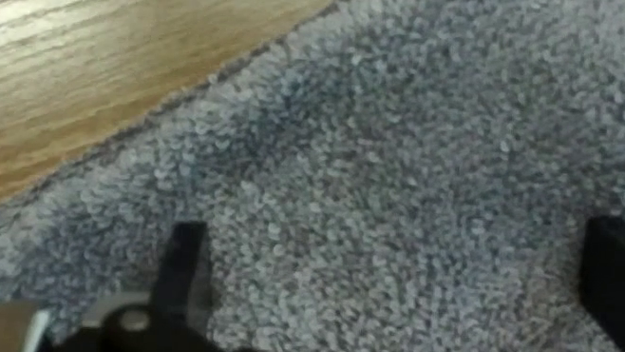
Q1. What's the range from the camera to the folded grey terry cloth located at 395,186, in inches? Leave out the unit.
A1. 6.7

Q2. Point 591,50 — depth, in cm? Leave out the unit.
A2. 17.2

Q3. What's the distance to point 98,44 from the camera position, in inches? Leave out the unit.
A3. 6.9

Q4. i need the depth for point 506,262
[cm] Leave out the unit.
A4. 17.3

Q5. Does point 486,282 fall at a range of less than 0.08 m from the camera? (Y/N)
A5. N

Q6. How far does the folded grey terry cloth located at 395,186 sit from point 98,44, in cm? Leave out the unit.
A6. 8.4

